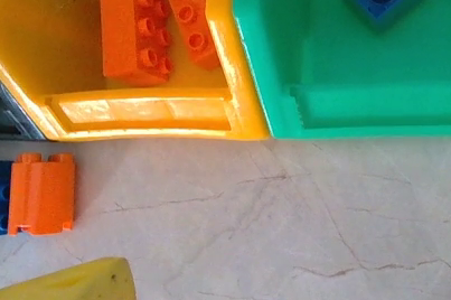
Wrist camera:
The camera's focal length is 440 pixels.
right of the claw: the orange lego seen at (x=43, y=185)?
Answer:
No.
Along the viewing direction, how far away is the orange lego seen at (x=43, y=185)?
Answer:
23.2 cm.
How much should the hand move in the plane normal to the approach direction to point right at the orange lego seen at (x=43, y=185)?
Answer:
Left 13.4 cm and down 6.4 cm.
